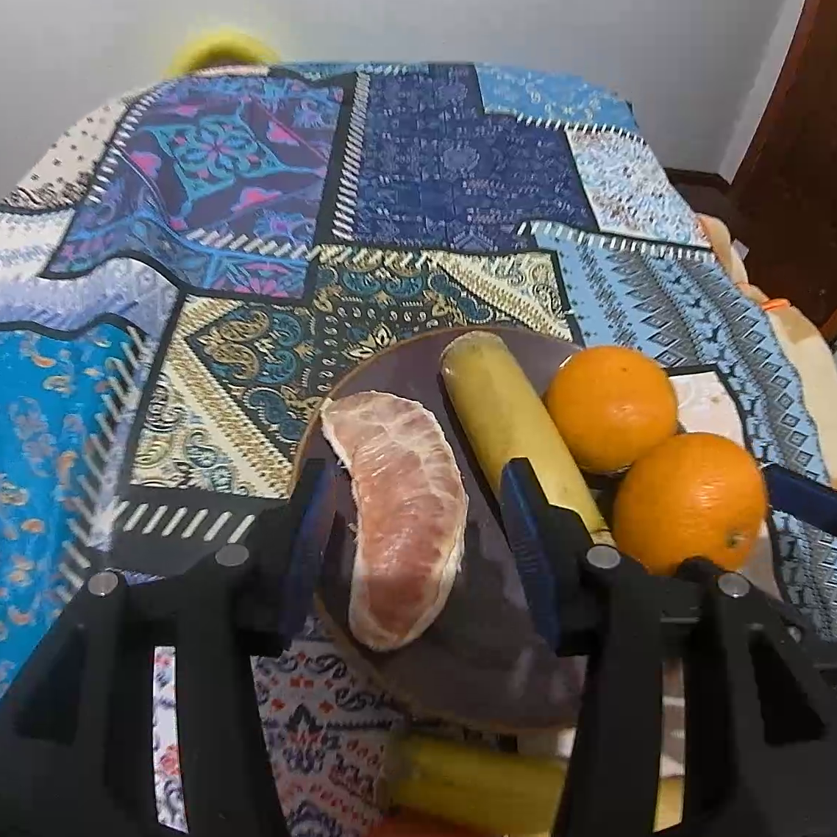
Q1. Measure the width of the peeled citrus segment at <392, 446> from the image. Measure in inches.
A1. Around 1.6 in across.

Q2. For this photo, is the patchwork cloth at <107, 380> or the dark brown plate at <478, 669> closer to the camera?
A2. The dark brown plate, I think.

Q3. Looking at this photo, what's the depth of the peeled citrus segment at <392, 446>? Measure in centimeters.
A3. I'd say 17.1 cm.

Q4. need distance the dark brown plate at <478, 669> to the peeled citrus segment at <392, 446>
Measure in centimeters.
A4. I get 9.1 cm.

